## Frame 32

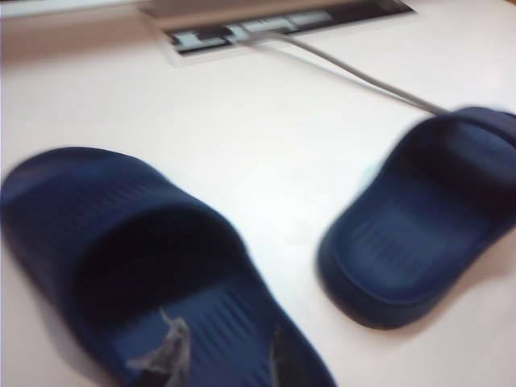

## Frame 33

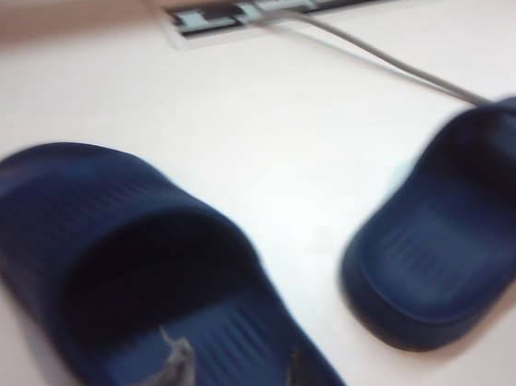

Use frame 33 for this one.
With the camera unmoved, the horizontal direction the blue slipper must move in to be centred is left.
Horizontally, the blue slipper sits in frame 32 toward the right.
